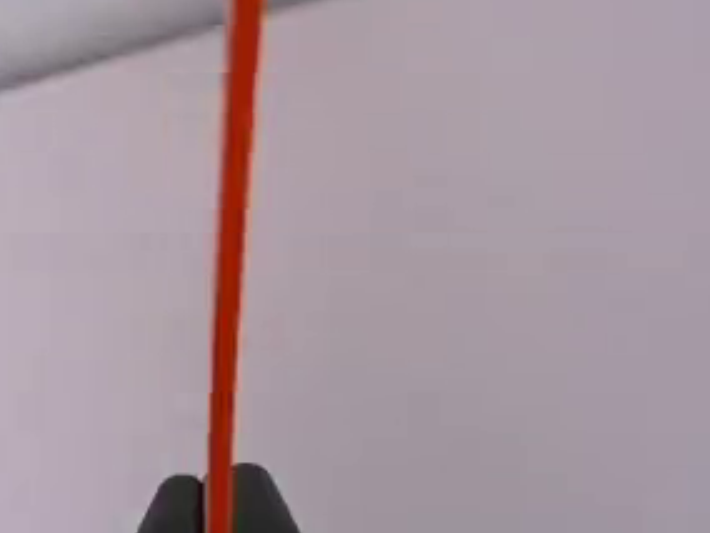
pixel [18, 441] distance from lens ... 35.3 centimeters.
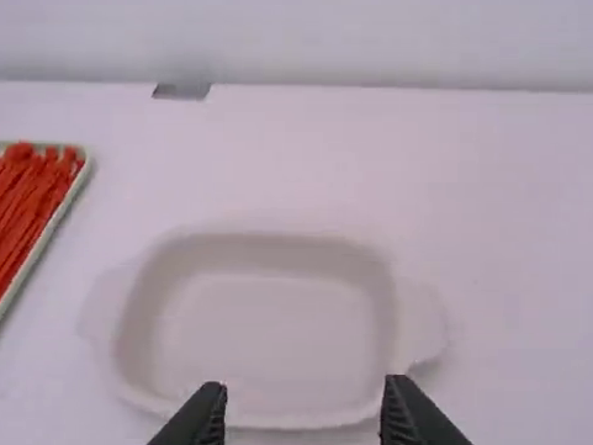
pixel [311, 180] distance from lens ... 45.0 centimeters.
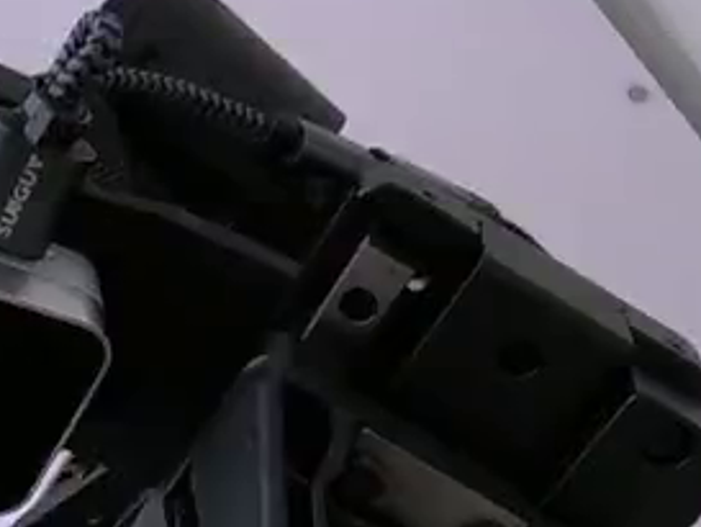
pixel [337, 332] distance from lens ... 15.9 centimeters.
